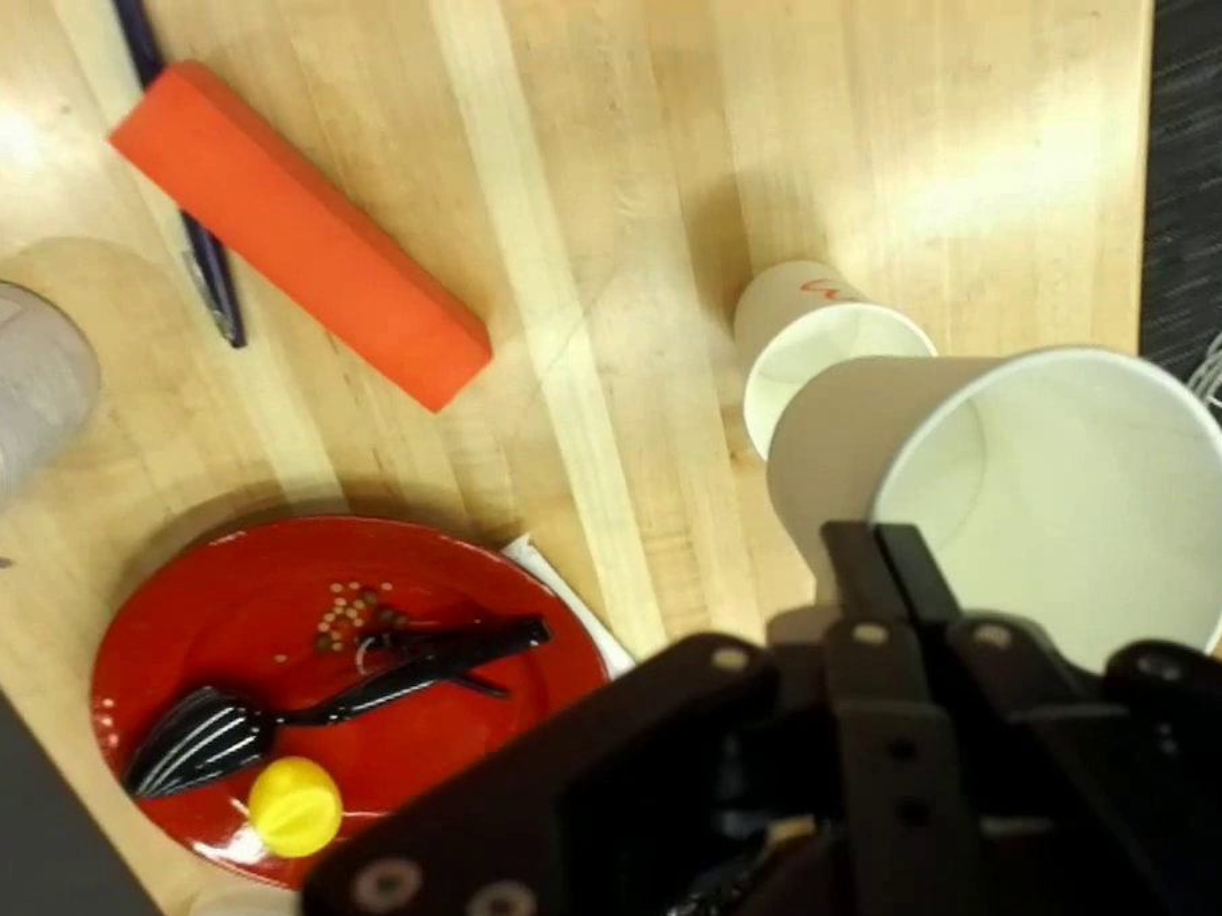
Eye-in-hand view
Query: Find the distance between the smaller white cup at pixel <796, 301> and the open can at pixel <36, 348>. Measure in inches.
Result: 12 in
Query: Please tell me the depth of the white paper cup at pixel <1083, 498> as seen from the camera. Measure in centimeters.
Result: 22 cm
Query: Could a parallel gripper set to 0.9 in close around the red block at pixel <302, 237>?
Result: no
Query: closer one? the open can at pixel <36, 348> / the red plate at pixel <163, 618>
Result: the open can
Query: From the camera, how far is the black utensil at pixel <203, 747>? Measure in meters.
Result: 0.49 m
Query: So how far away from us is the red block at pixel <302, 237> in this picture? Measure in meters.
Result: 0.36 m
